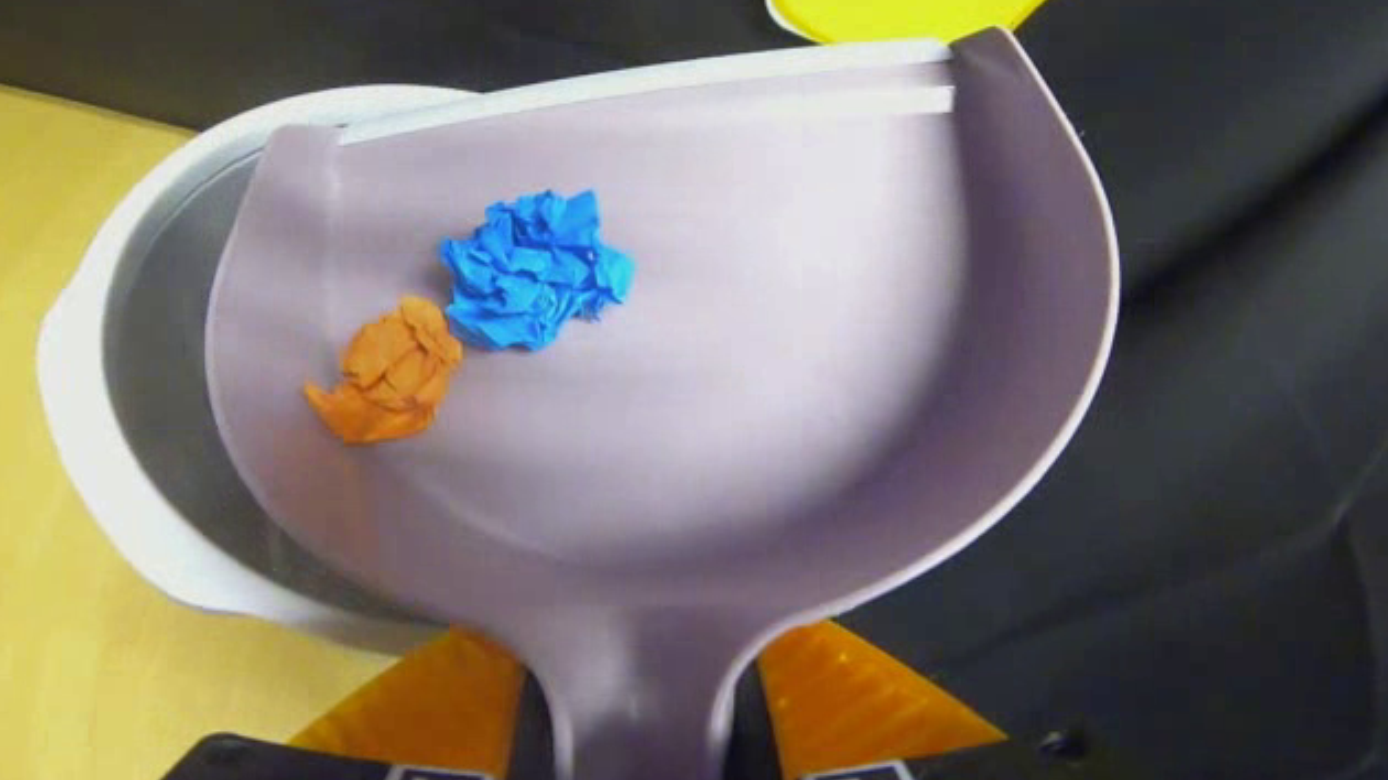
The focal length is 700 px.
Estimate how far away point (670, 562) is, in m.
0.140
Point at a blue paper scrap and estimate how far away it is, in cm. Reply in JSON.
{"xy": [534, 267], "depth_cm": 16.9}
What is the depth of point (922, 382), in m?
0.149
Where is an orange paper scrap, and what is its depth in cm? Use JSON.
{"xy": [388, 373], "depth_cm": 16.9}
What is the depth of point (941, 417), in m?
0.142
